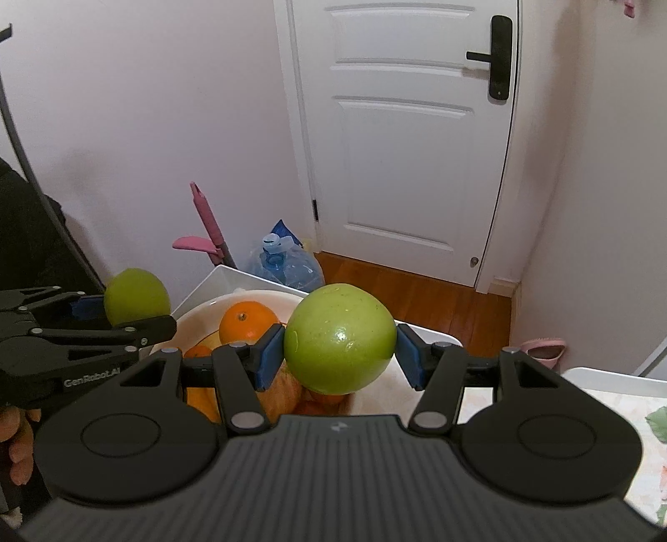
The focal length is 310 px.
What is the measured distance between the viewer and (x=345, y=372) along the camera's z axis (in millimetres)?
116

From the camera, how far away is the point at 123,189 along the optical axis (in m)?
0.606

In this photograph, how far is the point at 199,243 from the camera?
1.688 feet

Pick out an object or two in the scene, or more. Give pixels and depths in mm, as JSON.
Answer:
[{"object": "bowl", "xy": [196, 311], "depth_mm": 292}, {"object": "pink slipper", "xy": [542, 350], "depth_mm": 542}, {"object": "orange", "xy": [246, 323], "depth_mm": 261}]

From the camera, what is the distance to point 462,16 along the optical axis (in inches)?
25.97

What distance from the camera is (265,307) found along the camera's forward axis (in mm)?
281

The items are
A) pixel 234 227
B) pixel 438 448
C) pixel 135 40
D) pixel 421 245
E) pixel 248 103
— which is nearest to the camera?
pixel 438 448

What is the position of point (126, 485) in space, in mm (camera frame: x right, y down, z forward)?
(-35, 38, 32)

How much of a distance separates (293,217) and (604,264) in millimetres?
1200

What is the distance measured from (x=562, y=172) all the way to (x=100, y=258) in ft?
4.383

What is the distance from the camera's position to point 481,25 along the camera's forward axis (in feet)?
2.141

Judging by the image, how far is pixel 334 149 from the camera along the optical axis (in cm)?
117.4

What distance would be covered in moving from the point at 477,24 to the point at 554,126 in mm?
397

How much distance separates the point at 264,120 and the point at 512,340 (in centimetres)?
125.1

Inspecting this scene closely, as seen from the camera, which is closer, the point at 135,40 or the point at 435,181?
the point at 135,40

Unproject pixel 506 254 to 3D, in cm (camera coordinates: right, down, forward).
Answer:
(69.0, -2.1, 113.3)

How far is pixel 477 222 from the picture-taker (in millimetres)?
1106

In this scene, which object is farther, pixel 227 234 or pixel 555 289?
pixel 227 234
